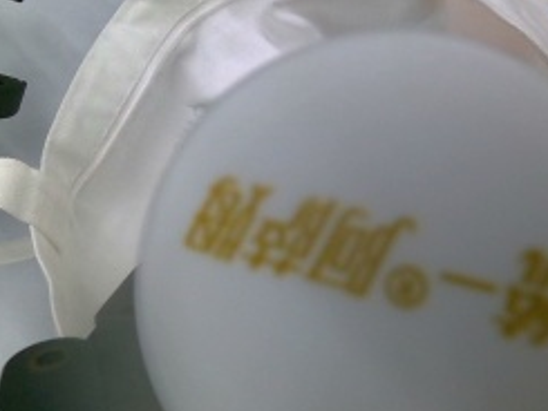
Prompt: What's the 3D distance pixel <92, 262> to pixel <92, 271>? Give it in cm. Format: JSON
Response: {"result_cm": 0.5}

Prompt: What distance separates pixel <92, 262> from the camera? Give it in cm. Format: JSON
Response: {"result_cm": 24.2}

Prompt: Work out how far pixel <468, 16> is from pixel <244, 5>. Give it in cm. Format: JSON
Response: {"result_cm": 11.4}

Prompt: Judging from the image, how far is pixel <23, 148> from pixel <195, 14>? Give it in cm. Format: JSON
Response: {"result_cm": 16.8}

